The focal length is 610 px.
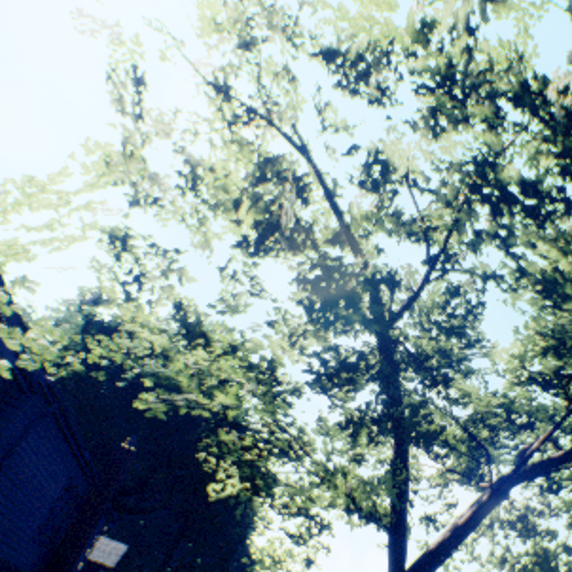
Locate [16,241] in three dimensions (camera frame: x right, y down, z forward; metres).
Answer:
(-1.25, -0.18, 3.33)

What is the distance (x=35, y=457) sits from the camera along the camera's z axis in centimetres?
1615

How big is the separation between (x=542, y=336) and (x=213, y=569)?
65.0 m

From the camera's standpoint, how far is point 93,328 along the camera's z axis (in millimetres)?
66542

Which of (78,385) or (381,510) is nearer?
(381,510)

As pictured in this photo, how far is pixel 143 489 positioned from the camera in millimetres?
60920

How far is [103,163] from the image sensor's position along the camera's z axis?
9.74 metres

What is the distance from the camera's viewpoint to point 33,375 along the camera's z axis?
1353cm

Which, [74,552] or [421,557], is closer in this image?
[421,557]

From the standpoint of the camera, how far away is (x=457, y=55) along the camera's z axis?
768 centimetres

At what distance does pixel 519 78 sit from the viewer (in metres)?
7.82

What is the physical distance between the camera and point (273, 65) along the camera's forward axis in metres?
11.6

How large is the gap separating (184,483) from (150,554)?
16166 mm

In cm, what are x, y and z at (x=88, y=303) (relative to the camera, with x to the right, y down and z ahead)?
(-1927, 239, 6781)

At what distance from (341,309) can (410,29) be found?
333 cm

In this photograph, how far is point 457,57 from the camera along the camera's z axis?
770 cm

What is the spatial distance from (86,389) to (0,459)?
146ft

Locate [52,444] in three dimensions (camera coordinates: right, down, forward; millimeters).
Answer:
(-5894, 4230, 16921)

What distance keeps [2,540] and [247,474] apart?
32.2ft

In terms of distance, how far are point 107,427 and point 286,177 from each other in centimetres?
5481

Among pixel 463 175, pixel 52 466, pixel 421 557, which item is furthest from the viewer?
pixel 52 466

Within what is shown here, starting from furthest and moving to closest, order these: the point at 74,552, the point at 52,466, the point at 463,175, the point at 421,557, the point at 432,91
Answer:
1. the point at 74,552
2. the point at 52,466
3. the point at 421,557
4. the point at 432,91
5. the point at 463,175
